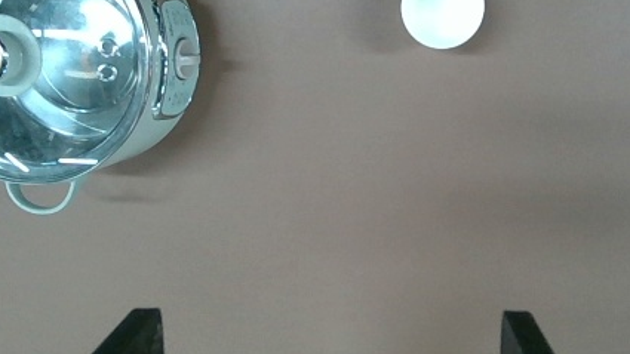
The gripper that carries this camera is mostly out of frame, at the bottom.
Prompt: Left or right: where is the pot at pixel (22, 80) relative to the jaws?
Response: left

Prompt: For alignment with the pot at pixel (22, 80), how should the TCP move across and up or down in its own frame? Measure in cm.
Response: 28.2 left / 7.1 up

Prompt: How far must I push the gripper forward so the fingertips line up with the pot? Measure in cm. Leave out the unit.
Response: 32.5

